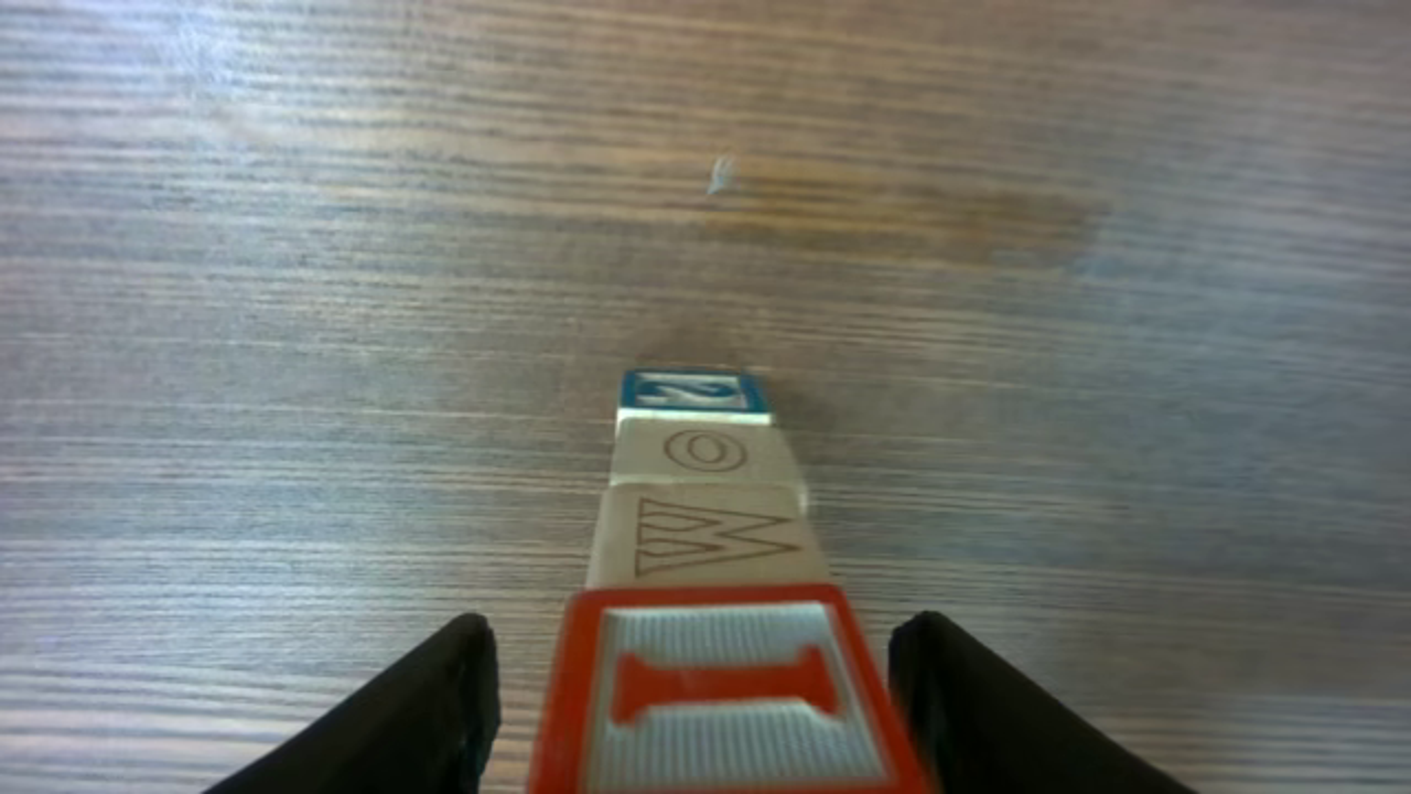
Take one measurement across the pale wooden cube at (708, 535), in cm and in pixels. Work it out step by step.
Actual size ≈ 2.8 cm
Edges: (596, 535), (812, 535)
Size in pixels = 812 − 596 = 216 px
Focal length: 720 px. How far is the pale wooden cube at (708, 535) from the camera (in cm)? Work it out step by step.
Depth = focal length × actual size / size in pixels = 720 × 2.8 / 216 = 9.3 cm
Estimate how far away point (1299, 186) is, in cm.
15.8
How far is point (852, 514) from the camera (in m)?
0.18
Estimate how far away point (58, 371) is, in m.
0.15
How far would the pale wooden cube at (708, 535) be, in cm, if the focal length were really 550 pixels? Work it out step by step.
Depth = focal length × actual size / size in pixels = 550 × 2.8 / 216 = 7.1 cm
